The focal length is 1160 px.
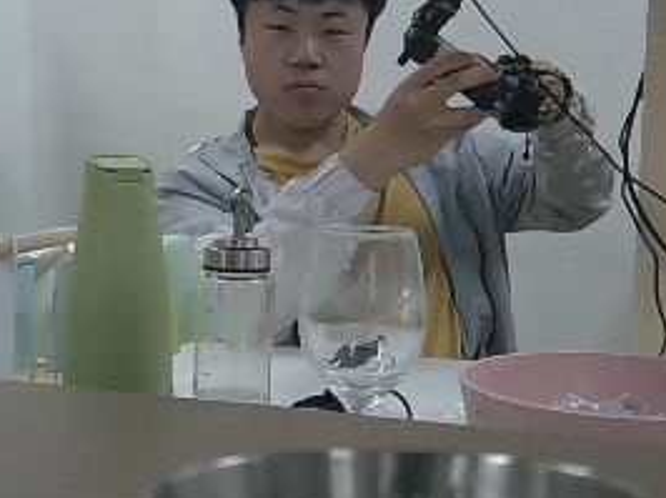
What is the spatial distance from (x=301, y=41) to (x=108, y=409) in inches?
32.46

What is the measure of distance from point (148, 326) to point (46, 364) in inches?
6.07

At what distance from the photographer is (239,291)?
864 millimetres

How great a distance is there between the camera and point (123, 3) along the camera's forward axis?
2.644m

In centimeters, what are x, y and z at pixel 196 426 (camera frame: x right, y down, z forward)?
(-6.9, 9.0, 58.7)

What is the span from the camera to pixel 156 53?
263.4 centimetres

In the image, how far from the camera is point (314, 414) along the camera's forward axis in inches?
24.49

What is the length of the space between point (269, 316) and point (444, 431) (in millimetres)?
322

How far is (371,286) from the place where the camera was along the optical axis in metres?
0.671

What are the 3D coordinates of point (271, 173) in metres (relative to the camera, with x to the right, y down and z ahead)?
(-0.081, -0.099, 1.529)

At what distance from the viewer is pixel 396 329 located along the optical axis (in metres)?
0.674

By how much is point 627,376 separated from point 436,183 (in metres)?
0.582

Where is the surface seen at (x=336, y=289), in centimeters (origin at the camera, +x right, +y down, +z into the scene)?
(0.2, 2.3, 67.3)

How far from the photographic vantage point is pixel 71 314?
0.728m

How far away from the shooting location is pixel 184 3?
2.610 meters

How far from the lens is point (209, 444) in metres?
0.557
